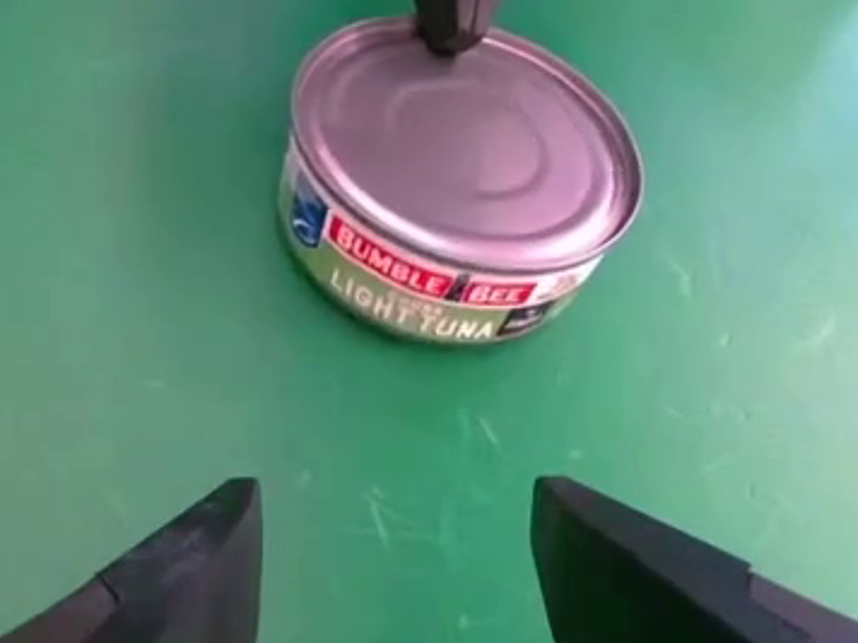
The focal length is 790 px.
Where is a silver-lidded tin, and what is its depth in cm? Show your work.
Pixel: (466, 155)
Opposite edges: (283, 166), (638, 203)
Size in the image = √((638 - 283)² + (203 - 166)²) = 357 px
Real size ≈ 8.4 cm
Distance = focal length × real size / size in the image = 790 × 8.4 / 357 = 18.6 cm
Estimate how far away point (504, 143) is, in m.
0.188
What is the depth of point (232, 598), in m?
0.086
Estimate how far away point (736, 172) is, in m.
0.249
